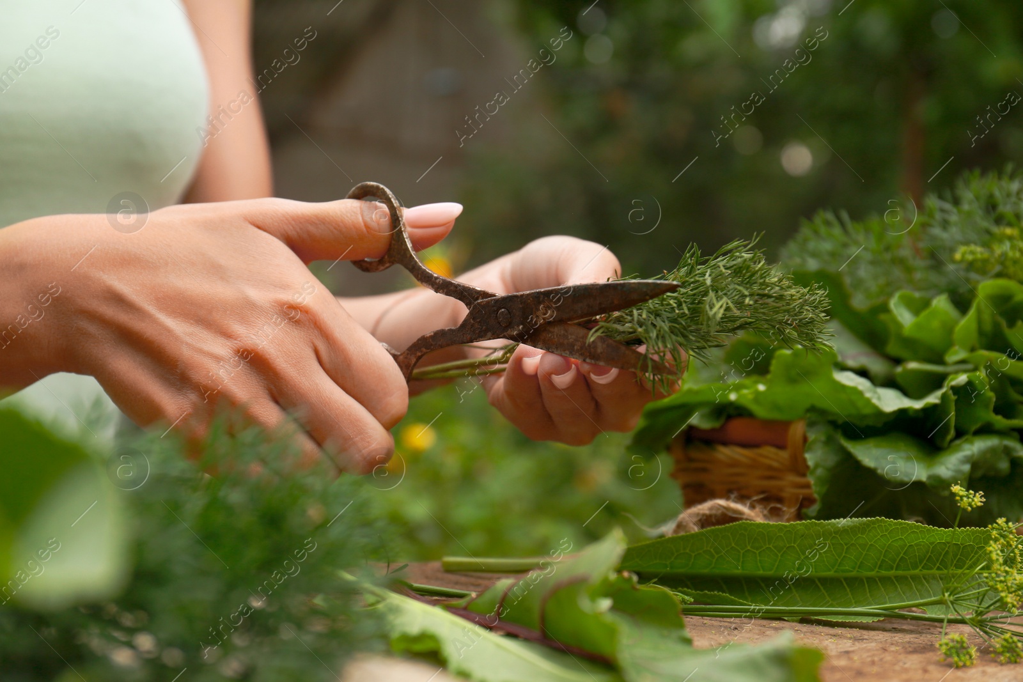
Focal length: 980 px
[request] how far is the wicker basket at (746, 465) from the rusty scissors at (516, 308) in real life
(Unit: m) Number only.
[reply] 0.198
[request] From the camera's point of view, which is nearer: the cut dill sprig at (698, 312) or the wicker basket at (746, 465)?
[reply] cut dill sprig
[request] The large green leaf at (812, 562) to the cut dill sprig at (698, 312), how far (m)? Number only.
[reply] 0.127
